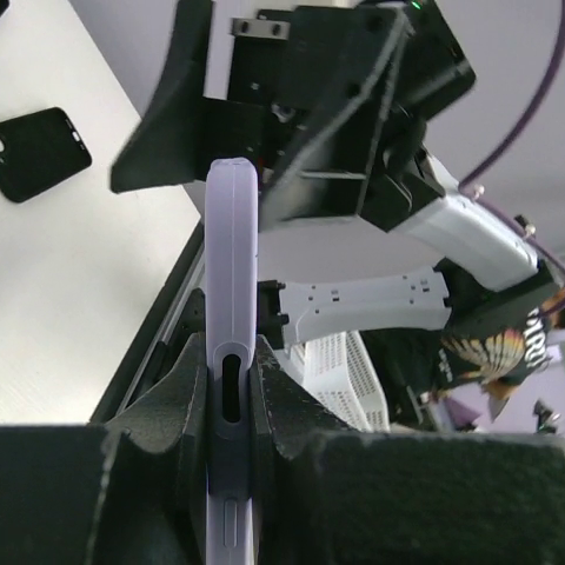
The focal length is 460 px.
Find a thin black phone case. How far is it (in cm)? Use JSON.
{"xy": [31, 152], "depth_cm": 47.4}
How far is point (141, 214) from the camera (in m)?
0.637
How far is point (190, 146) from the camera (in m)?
0.268
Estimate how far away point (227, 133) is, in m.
0.272
